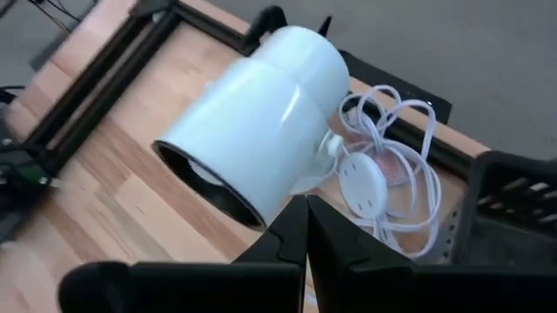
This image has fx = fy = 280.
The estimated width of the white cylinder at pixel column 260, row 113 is 0.177 m.
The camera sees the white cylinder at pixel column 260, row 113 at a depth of 0.193 m.
